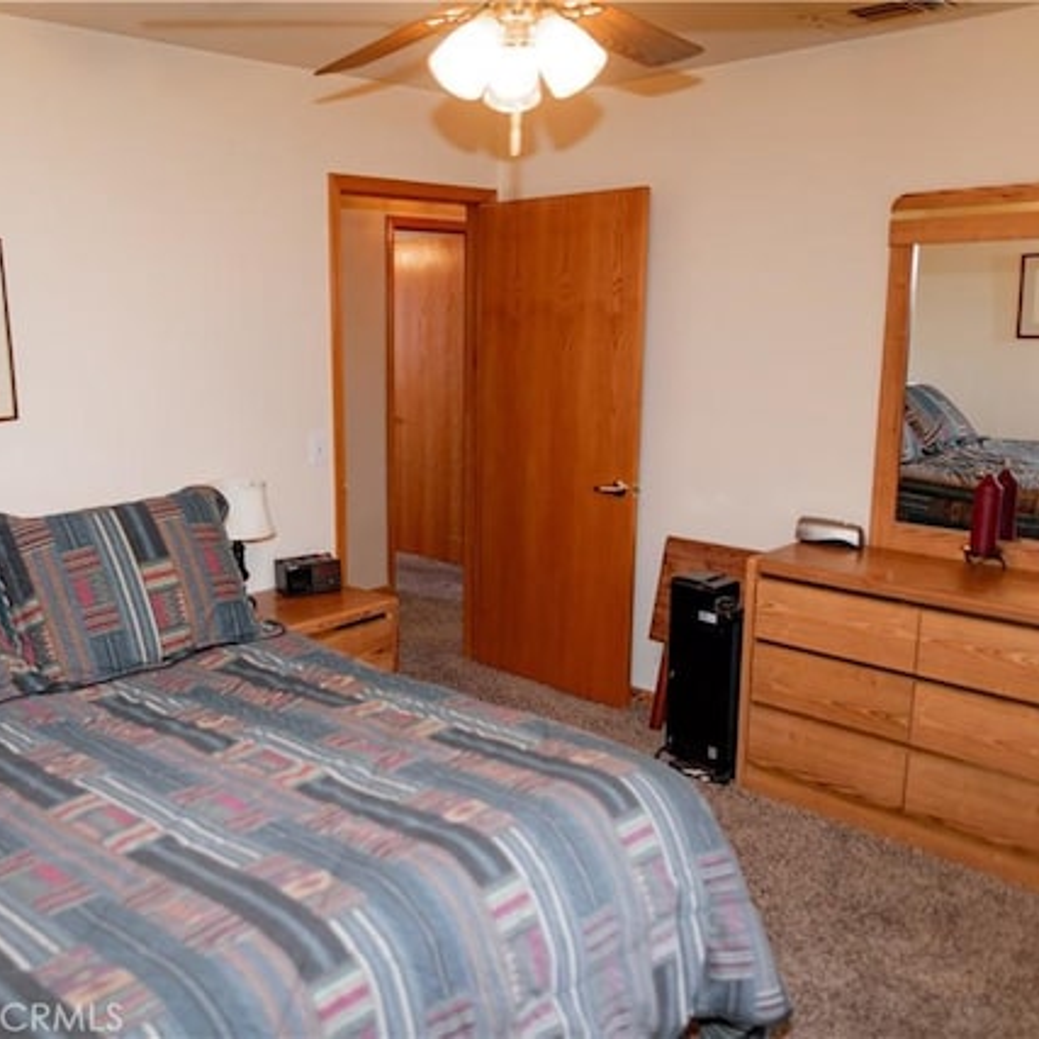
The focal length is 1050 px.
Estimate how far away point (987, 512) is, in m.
3.201
